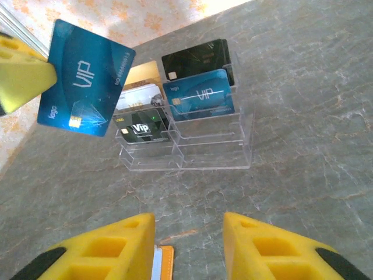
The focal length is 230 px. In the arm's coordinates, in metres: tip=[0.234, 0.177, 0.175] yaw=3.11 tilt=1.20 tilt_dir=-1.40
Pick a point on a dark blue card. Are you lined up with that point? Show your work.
Dark blue card: at (84, 79)
Spot straight below the gripper: (273, 279)
Offset right in the picture ≈ -0.070 m
Offset up in the picture ≈ 0.107 m
Picture right, in the arm's axes = (cos(yaw), sin(yaw)) = (cos(3.11), sin(3.11)) = (-1.000, 0.032)
Picture up, in the arm's axes = (-sin(yaw), cos(yaw)) = (-0.032, -1.000)
Move = offset right × picture right + offset up × picture up = -0.070 × (-1.000, 0.032) + 0.107 × (-0.032, -1.000) = (0.067, -0.109) m
Goal = tip + move = (0.234, 0.177) + (0.067, -0.109) = (0.301, 0.068) m
Length of the move = √(0.067² + (-0.109)²) = 0.128 m
Lined up (within 0.02 m)? 0.128 ≥ 0.02, so no
